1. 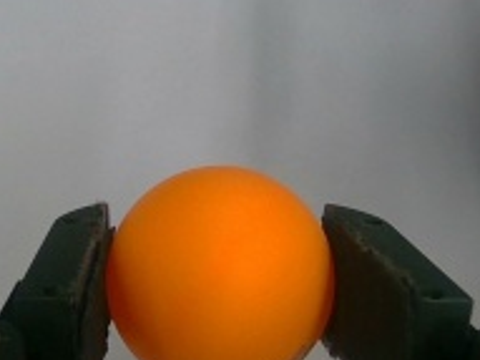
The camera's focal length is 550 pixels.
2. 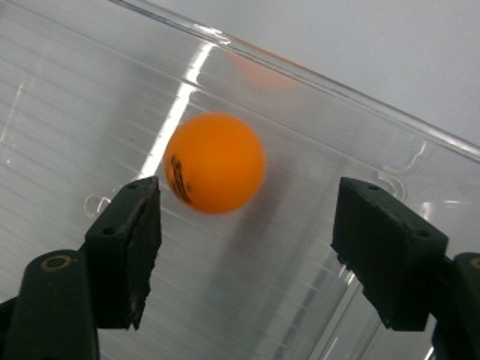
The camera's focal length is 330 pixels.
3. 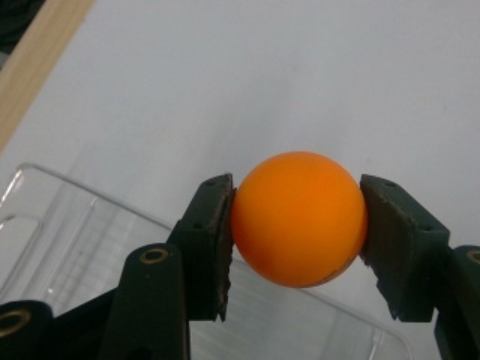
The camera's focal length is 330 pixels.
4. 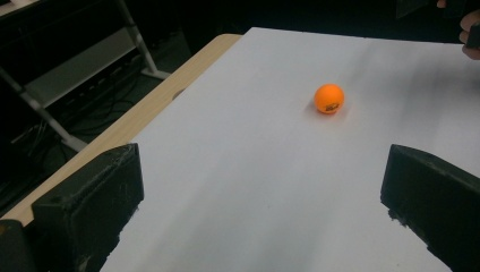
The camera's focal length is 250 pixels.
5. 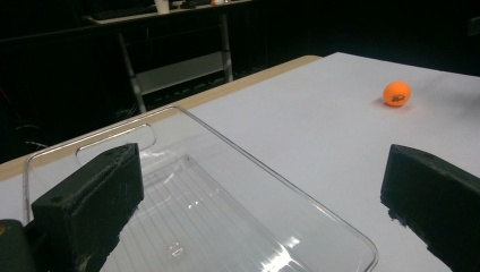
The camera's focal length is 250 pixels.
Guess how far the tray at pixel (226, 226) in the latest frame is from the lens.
roughly 9.4 in
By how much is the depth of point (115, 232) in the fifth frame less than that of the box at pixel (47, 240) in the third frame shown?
8.9 in
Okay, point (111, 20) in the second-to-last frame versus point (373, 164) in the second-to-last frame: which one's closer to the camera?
point (373, 164) in the second-to-last frame
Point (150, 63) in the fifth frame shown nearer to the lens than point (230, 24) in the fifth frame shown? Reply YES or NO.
YES
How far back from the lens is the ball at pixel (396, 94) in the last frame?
roughly 15.5 in
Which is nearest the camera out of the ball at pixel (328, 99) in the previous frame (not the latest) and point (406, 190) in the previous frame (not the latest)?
point (406, 190) in the previous frame (not the latest)
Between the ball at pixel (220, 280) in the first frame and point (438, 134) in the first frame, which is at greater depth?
point (438, 134) in the first frame
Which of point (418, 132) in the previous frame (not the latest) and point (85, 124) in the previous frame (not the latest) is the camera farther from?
point (85, 124) in the previous frame (not the latest)
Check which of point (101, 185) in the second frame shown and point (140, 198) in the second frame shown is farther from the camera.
point (101, 185) in the second frame shown
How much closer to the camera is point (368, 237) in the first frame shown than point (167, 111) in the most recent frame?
8.3 in
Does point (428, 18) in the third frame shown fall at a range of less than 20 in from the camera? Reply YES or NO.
YES
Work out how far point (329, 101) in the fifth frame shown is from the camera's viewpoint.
roughly 17.6 in
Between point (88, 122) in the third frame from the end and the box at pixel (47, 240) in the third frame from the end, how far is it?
roughly 4.4 in
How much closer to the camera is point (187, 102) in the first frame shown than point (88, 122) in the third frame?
4.0 in
